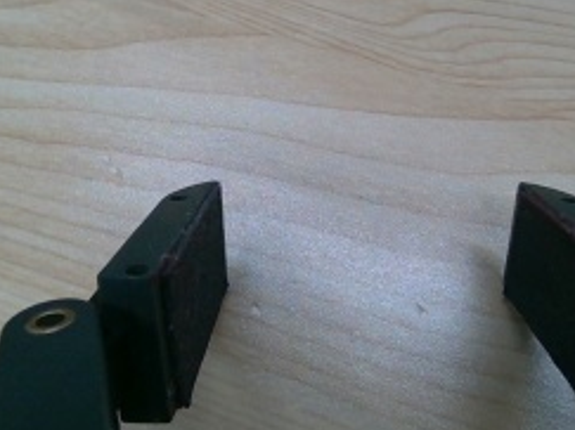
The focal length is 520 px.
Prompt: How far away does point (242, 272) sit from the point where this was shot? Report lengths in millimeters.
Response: roughly 111 mm

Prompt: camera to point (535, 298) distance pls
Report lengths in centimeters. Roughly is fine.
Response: roughly 8 cm

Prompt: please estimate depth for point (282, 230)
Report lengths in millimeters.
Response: roughly 115 mm

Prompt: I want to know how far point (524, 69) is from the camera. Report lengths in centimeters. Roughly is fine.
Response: roughly 13 cm

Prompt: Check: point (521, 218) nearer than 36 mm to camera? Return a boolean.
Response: false

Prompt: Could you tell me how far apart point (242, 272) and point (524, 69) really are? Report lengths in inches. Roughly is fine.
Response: roughly 4 in

